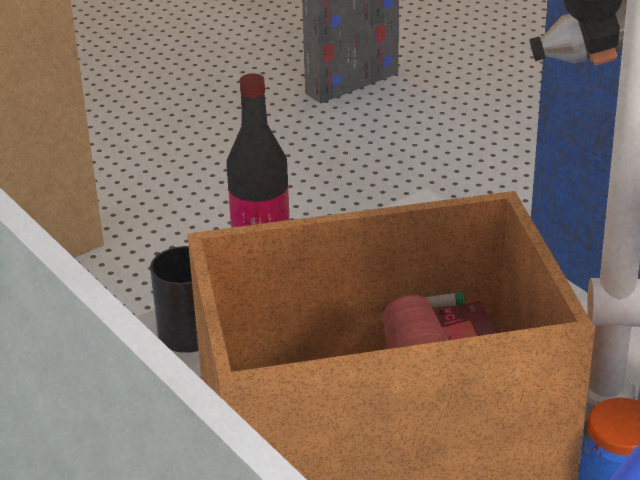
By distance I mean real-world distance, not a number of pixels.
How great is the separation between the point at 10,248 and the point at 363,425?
0.496 metres

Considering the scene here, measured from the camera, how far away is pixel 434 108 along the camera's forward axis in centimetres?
356.5

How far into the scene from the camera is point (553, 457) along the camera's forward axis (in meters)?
1.490

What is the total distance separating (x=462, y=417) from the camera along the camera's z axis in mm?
1430

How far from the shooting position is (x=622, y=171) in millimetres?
1435

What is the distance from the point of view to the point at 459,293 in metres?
1.596

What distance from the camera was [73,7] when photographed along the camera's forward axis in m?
4.107

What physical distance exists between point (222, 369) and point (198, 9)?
284.7 centimetres

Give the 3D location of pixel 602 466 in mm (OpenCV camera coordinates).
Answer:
(296, 237, 1459)

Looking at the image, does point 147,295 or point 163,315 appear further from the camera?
point 147,295

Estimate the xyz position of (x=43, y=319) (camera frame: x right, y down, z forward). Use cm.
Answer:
(-20.6, 5.9, 103.6)

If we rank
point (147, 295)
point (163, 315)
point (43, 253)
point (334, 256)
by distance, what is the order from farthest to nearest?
point (147, 295) → point (163, 315) → point (334, 256) → point (43, 253)

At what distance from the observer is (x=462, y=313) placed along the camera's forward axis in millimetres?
1589

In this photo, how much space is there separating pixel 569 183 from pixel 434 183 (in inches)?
45.72

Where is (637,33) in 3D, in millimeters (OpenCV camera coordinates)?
(310, -201, 1358)

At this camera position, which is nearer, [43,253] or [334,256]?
[43,253]

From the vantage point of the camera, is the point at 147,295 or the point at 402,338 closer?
the point at 402,338

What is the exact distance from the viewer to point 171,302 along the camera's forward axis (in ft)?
5.521

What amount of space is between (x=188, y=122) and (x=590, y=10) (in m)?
2.030

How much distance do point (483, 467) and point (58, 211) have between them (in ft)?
5.547

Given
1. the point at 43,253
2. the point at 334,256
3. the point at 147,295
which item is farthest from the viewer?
the point at 147,295

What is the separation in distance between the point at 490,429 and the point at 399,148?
2.004 meters

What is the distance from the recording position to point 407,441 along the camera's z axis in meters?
1.434
